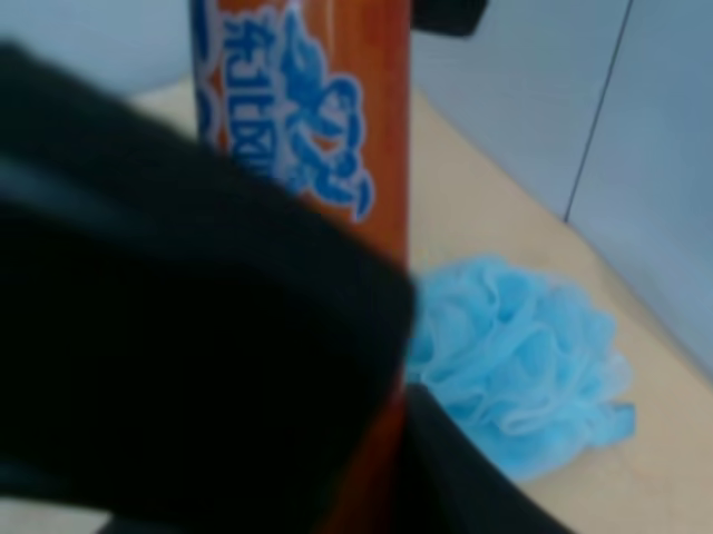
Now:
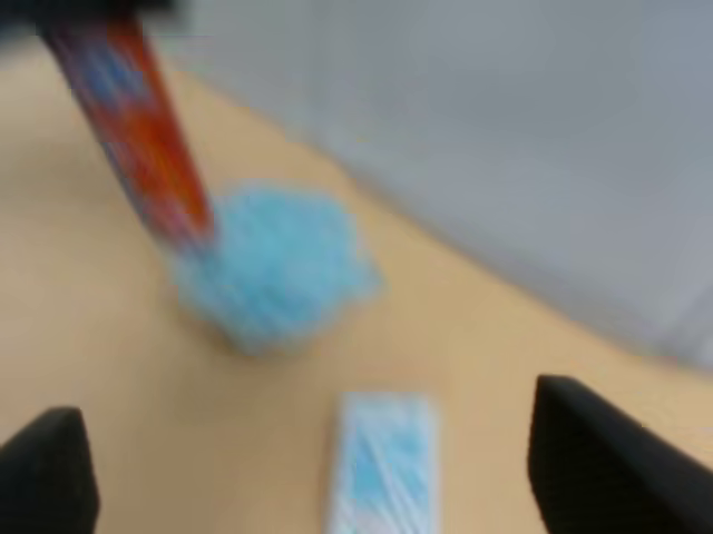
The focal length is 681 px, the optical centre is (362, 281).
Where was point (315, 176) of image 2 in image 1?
[527, 212]
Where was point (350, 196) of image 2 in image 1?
[567, 245]
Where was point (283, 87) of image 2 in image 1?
[511, 100]
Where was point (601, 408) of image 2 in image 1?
on the gripper
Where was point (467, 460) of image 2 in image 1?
out of view
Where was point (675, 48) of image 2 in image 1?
out of view
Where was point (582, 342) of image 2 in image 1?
out of view
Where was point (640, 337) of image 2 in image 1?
out of view
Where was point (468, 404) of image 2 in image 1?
out of view
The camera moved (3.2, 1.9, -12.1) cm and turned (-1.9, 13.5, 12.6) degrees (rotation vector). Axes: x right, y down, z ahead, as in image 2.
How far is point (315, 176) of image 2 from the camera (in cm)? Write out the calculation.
Same point in image 1: (527, 212)
Lens distortion: small
Corrected for the turn = (527, 212) rotated by (1.9, -13.5, -12.6) degrees = (344, 175)
Shift in x = 344 - 315 = 29 px
Pixels from centre = 344 - 362 = -18 px
Depth = (focal length * move right - pixels from centre * move ahead) / shift = (681 * 3.2 - (-18) * (-12.1)) / 29 = (2179.2 - 217.8) / 29 = 1961.4 / 29 = 67.6 cm
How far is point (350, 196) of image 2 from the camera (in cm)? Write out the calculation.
Same point in image 1: (567, 245)
Lens distortion: small
Corrected for the turn = (567, 245) rotated by (1.9, -13.5, -12.6) degrees = (388, 199)
Shift in x = 388 - 350 = 38 px
Pixels from centre = 388 - 362 = 26 px
Depth = (focal length * move right - pixels from centre * move ahead) / shift = (681 * 3.2 - 26 * (-12.1)) / 38 = (2179.2 - (-314.6)) / 38 = 2493.8 / 38 = 65.6 cm
